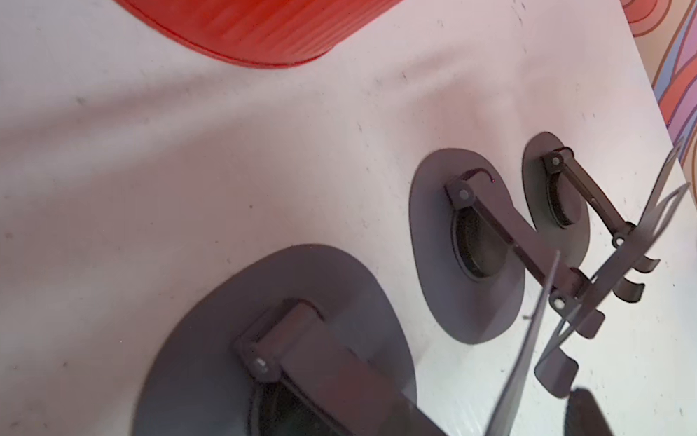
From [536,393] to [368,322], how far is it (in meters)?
0.108

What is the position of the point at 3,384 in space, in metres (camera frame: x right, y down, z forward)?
(-0.062, 0.028, 0.113)

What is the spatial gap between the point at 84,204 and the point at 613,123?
401 millimetres

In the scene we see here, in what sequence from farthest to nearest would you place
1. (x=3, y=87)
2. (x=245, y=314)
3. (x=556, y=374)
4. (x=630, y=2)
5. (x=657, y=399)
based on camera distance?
(x=630, y=2)
(x=657, y=399)
(x=556, y=374)
(x=245, y=314)
(x=3, y=87)

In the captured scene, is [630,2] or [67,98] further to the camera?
[630,2]

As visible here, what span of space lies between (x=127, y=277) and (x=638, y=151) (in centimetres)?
44.8

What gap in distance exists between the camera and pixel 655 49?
540mm

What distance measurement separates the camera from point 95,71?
0.431 ft

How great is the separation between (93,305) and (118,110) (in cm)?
4.3

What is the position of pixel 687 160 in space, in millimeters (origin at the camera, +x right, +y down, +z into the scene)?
(481, -72, 572)

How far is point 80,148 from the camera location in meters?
0.127

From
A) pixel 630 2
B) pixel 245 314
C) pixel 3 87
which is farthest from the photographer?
pixel 630 2

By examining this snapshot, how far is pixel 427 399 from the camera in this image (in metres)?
0.178

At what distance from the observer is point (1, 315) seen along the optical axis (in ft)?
0.375

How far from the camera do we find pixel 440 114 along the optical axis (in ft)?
0.710

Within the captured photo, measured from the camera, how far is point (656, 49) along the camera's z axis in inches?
21.23

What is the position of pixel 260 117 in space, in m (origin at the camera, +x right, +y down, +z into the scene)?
(-0.025, -0.030, 0.157)

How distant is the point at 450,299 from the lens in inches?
7.67

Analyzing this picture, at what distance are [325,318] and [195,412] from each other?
0.134 feet

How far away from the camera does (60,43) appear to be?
12.8 centimetres

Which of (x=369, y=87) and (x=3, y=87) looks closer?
(x=3, y=87)

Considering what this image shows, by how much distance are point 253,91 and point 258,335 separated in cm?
6.9

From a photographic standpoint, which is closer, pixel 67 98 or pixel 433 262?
pixel 67 98
